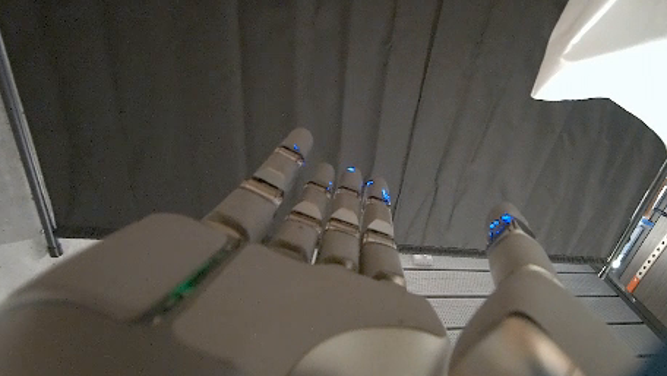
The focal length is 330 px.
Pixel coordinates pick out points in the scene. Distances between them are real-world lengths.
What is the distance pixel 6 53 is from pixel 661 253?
2.47m

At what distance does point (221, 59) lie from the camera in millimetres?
668

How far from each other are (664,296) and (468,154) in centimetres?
160.1

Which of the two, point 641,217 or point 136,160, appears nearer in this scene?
point 136,160

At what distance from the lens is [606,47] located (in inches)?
4.97

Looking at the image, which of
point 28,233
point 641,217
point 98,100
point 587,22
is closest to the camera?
point 587,22

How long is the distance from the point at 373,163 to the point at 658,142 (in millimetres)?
807

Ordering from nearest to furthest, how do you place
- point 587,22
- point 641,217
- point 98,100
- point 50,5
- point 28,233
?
point 587,22
point 50,5
point 98,100
point 28,233
point 641,217

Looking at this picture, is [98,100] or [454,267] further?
[454,267]

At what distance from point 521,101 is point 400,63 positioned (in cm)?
31.2

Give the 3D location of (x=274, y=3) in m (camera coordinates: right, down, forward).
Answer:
(-0.101, -0.309, 0.622)

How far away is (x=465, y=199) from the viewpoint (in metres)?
0.84

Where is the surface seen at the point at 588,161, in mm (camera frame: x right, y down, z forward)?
(703, -67, 793)

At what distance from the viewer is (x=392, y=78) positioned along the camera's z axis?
2.249 feet

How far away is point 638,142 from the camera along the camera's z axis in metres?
0.77

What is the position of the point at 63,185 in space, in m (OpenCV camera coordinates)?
(-0.543, -0.006, 0.787)

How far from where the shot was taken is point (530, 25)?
63.6 centimetres

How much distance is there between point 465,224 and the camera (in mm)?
876

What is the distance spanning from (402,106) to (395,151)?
0.10 meters

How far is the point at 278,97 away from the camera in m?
0.70

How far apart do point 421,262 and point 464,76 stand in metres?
0.49

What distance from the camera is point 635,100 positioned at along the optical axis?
0.439 ft

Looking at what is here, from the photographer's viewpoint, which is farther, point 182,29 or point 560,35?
point 182,29
